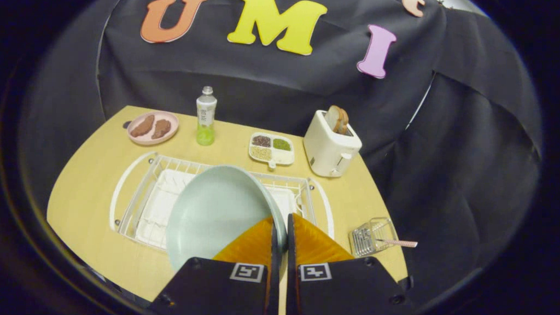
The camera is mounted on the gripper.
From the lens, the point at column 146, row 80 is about 548mm away.
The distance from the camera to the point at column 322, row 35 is 535mm.
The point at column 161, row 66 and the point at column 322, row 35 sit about 705mm from each other.
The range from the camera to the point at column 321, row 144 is 536mm.
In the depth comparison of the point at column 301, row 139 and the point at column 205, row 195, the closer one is the point at column 205, row 195.
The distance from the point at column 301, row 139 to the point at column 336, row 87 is 313mm.
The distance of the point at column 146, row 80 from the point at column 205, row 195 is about 763mm.
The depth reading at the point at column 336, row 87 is 700mm.
